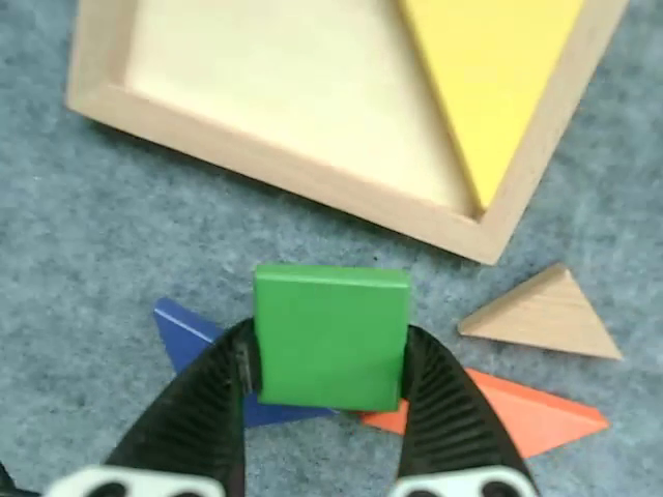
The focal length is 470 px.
Farther one, the green square or the dark blue triangle at <194, 331>?
the dark blue triangle
In this image, is the green square narrower than 5 cm? Reply YES or NO.
YES
How far back from the lens is the plain wooden triangle at <543, 316>? In cm, please.
13.2 cm
Straight-line distance, the green square at <332, 333> to the plain wooden triangle at <543, 316>? In cm, please.
6.2 cm
